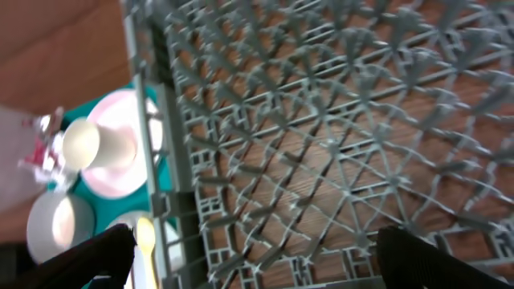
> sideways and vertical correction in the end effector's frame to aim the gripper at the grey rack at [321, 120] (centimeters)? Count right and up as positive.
(+8.6, -4.4)
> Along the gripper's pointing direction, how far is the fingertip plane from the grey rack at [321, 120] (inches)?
9.9
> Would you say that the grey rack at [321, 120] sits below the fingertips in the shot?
no
